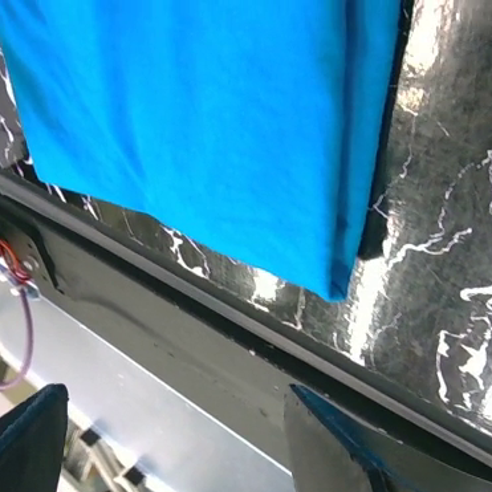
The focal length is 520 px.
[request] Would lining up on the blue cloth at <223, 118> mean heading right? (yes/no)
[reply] Yes
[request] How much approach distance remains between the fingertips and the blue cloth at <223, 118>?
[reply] Approximately 8.9 cm
